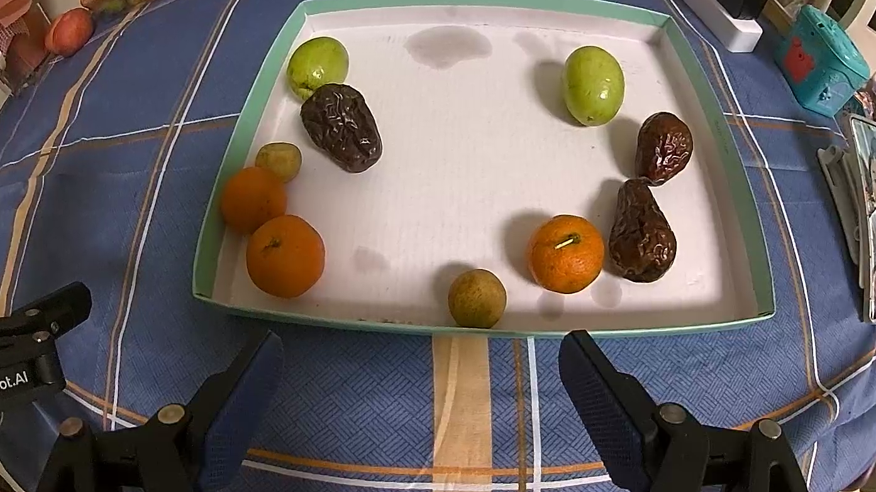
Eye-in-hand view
What does the small brownish-green fruit @ 477,298 measure across?
A) 1.3 cm
B) 2.5 cm
B)
How far away from the viewer does the small brownish-green fruit @ 477,298 sit?
A) 8.0 cm
B) 15.7 cm
B)
hey which is further back, the green fruit @ 593,75 or the tray
A) the green fruit
B) the tray
B)
